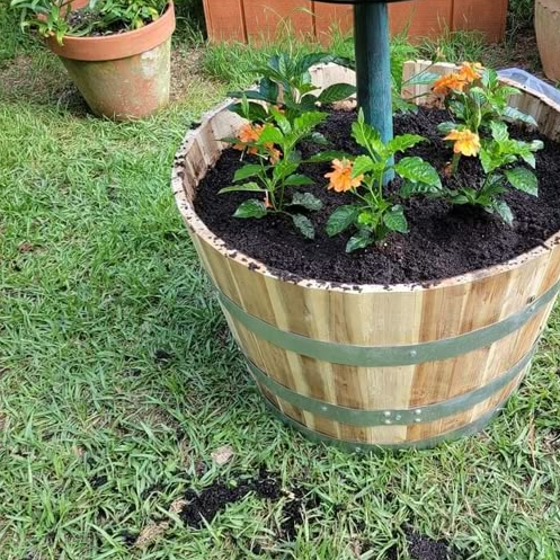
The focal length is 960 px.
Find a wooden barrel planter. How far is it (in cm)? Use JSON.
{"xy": [392, 326], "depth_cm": 125.5}
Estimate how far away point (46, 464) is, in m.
1.474
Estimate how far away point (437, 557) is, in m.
1.353
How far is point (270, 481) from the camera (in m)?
1.447
